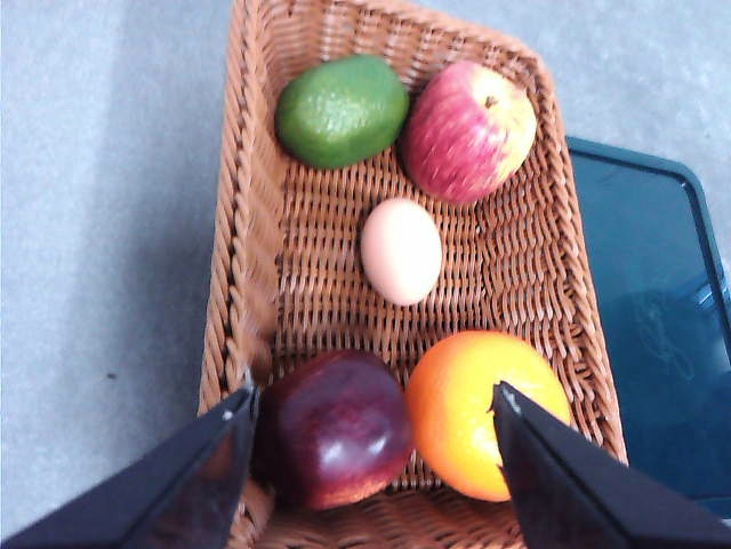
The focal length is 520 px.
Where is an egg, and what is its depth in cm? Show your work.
Pixel: (400, 239)
Opposite edges: (401, 198), (401, 304)
Size in the image = 304 - 198 = 106 px
True size: about 5.9 cm
Distance = focal length * true size / size in the image = 520 * 5.9 / 106 = 28.9 cm
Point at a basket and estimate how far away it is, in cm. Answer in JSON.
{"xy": [292, 297], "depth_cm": 27.5}
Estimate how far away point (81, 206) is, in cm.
26.2
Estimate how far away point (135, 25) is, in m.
0.31
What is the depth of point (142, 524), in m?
0.07
